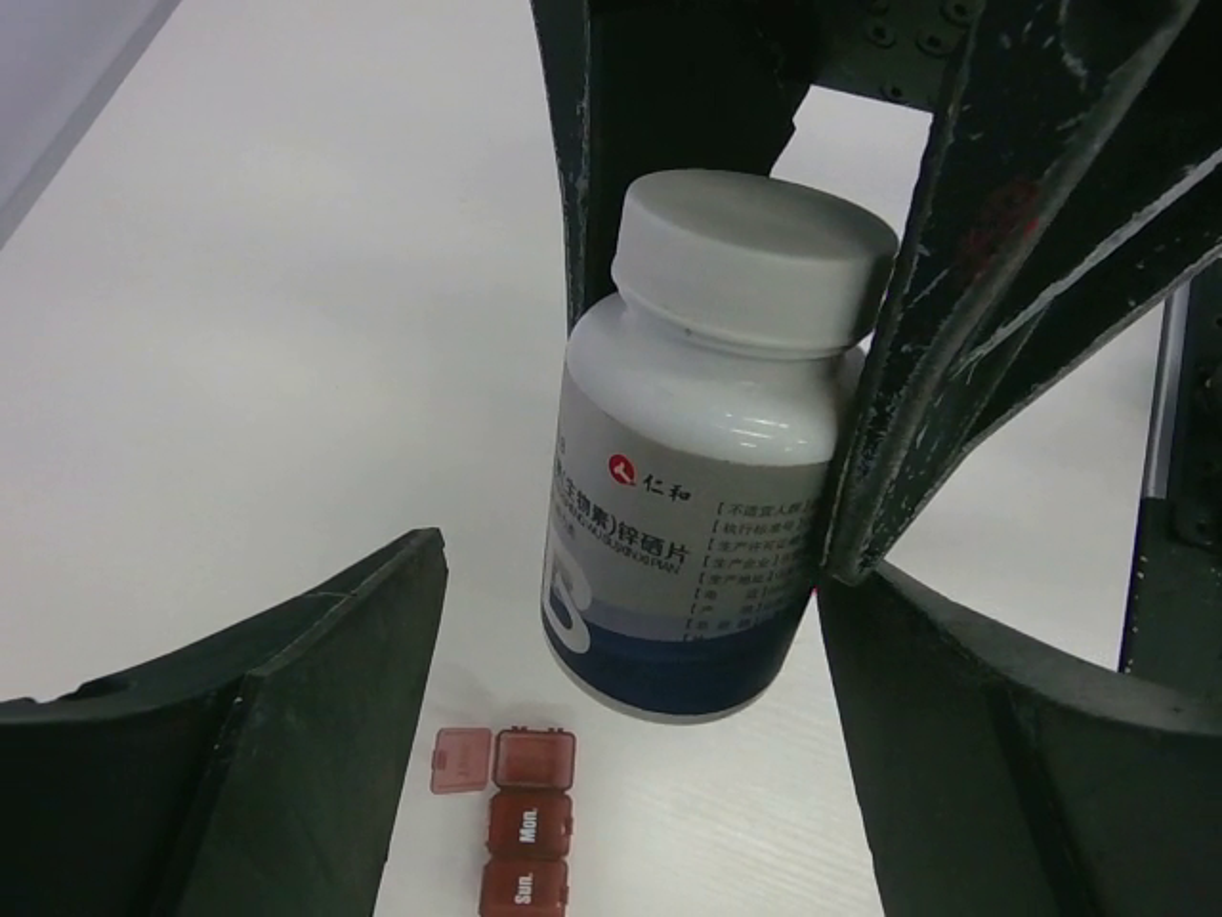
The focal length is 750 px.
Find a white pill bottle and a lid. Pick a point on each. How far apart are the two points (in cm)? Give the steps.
White pill bottle: pixel (701, 396), depth ~ 9.8 cm
Lid: pixel (464, 749), depth ~ 34.3 cm
Difference across the image ~ 16.4 cm
Depth difference = 34.3 - 9.8 = 24.5 cm
Distance = sqrt(difference across the image**2 + depth difference**2) = sqrt(16.4**2 + 24.5**2) = 29.5 cm
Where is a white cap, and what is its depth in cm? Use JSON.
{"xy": [749, 258], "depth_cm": 9.0}
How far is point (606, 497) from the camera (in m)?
0.109
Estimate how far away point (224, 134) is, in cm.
49.1
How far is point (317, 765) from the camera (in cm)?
9.2
